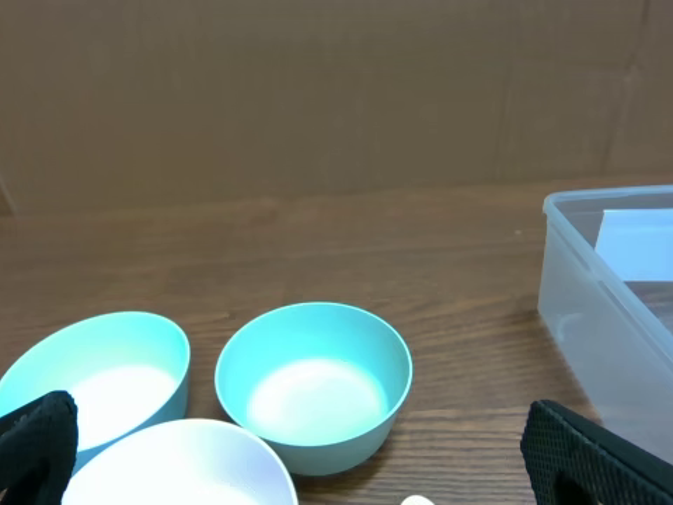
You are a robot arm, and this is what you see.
**How much approach distance remains between the fingertips and the light-blue cup seen at column 313, row 369 (mm)? No need to be exact.**
190mm.

**How far apart sideways are the gripper tips and the light-blue cup seen at column 313, row 369, and in what direction (mm)? No need to be exact.**
Should be 6mm right.

